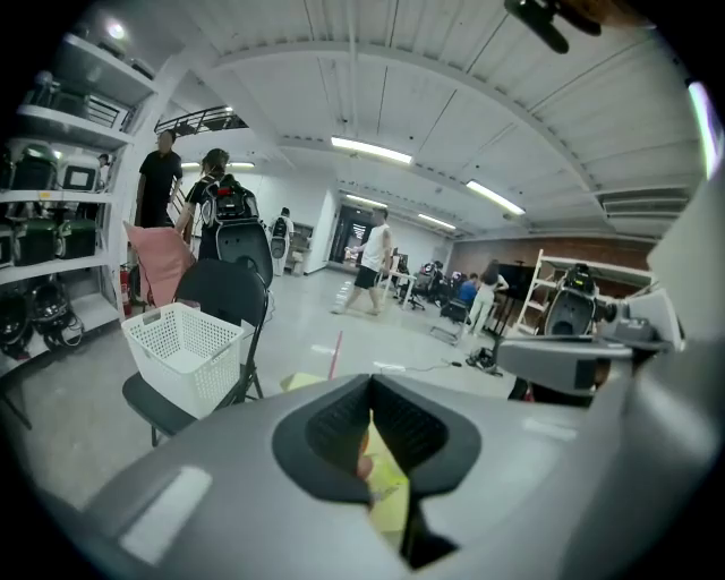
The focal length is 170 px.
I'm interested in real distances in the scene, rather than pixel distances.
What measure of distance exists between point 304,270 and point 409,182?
3.37 m

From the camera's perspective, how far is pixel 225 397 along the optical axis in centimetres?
40.5

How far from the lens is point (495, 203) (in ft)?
9.28

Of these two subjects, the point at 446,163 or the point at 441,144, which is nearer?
the point at 441,144

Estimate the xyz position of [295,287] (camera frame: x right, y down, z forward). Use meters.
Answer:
(-1.416, -0.046, 3.148)

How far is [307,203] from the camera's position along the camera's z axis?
12.719ft

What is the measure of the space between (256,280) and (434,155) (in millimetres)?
3149

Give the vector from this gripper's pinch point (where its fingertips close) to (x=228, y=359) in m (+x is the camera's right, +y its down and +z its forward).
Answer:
(-0.428, 0.158, 0.297)

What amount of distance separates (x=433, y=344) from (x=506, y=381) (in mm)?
1081

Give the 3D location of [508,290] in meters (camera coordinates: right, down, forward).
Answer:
(3.034, 0.022, 3.110)

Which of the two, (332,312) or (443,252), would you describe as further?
(443,252)

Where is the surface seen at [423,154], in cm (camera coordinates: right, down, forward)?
(91.6, -226.8, 235.3)

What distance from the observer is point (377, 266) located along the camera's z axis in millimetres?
2413

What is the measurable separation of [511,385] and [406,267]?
2.70 metres

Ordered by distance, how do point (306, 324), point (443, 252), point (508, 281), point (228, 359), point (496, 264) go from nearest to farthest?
point (228, 359)
point (306, 324)
point (496, 264)
point (508, 281)
point (443, 252)

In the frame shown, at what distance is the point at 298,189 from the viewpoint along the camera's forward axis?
3.78m

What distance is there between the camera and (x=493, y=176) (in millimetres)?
2175

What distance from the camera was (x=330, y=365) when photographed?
4.409 ft

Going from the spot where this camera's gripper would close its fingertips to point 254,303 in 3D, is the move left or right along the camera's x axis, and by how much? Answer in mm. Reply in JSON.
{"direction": "left", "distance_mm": 418}

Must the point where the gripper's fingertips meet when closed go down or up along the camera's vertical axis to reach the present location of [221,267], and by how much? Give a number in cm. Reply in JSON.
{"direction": "up", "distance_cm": 14.0}

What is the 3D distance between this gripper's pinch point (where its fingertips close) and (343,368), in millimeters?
1404

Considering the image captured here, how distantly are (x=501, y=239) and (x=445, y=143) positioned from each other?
3384mm

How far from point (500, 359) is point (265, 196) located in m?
5.21

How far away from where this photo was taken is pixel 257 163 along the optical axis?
11.463ft

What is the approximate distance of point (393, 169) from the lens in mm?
3164

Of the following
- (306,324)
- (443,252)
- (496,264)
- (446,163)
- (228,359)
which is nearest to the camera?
(228,359)

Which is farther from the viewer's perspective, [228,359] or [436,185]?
[436,185]
